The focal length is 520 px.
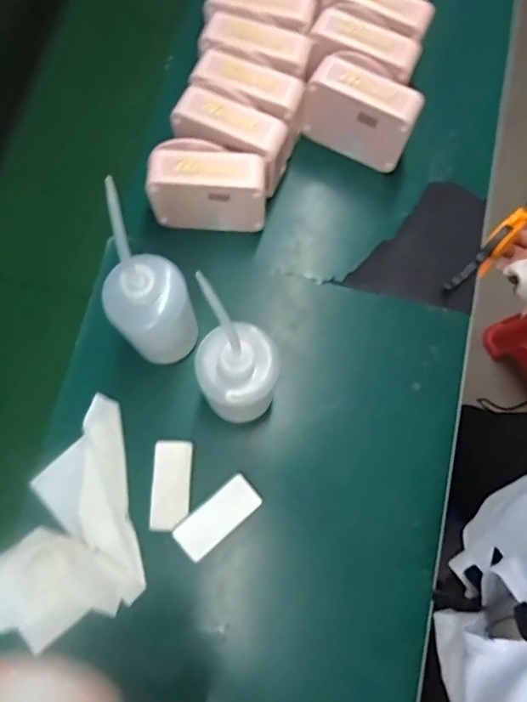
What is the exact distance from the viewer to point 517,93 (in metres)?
1.423

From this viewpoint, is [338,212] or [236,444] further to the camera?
[338,212]

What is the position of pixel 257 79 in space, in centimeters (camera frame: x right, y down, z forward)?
(-0.6, -29.9, 57.6)

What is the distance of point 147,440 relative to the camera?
572mm

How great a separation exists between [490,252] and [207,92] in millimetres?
373

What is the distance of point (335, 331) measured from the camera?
0.609 meters

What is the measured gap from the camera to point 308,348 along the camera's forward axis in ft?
1.976

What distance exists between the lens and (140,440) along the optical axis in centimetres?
57.3

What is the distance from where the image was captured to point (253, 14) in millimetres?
596

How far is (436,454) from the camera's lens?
1.878 feet

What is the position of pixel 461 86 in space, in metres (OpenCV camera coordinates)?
(0.378, -0.505, 0.997)

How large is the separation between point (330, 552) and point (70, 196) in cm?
55.5

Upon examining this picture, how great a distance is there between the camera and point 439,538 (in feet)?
1.802

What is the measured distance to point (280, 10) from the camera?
23.40 inches

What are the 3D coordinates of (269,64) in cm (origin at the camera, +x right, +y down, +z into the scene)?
(0.7, -32.0, 58.3)

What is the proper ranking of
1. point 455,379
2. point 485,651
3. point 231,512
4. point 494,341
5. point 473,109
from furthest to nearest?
point 494,341, point 473,109, point 455,379, point 231,512, point 485,651

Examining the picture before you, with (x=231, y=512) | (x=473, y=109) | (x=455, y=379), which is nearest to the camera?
(x=231, y=512)

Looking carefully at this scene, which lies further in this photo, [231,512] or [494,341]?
[494,341]

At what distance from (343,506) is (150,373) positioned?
257mm

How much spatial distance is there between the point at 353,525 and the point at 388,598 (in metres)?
0.084

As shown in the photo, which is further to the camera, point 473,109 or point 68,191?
point 473,109

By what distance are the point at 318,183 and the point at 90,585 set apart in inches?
20.96

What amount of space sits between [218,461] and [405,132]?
1.363 feet
